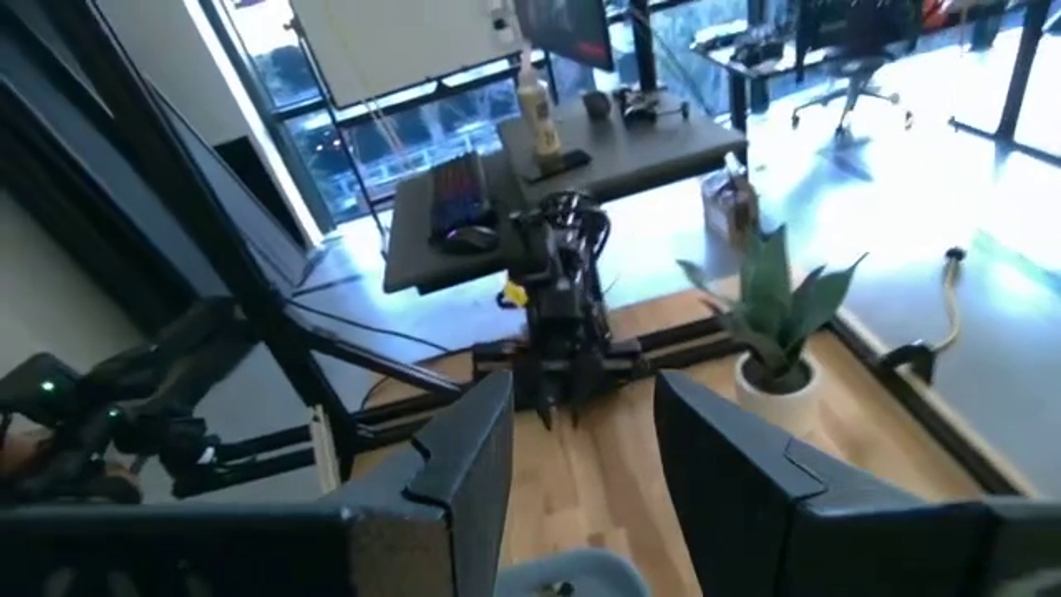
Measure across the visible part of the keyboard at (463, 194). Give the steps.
Actual span ~ 13.9 cm
Opposite edges: (431, 203), (485, 189)
Span in pixels = sqrt((485 - 431)**2 + (203 - 189)**2) = 56 px
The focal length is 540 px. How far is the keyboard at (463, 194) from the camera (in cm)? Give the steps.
Depth = focal length * actual span / span in pixels = 540 * 13.9 / 56 = 134.0 cm
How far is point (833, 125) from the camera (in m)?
3.372
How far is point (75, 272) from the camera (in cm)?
231.9
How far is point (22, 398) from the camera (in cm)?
61.1
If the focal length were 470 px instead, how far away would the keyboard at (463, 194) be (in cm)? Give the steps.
Depth = focal length * actual span / span in pixels = 470 * 13.9 / 56 = 116.7 cm
